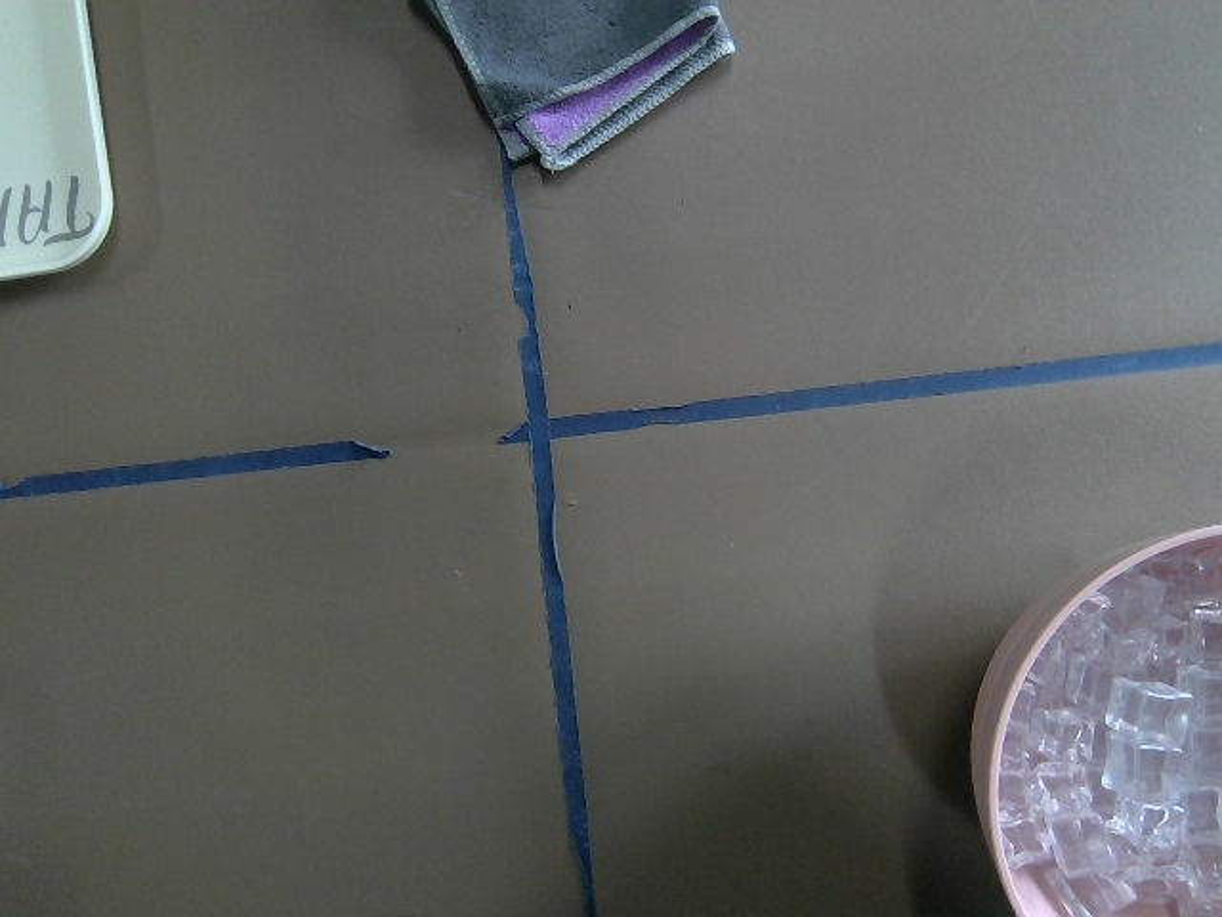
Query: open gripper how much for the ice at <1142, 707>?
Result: Around 3.0 centimeters
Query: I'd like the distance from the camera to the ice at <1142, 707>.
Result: Around 36.1 centimeters
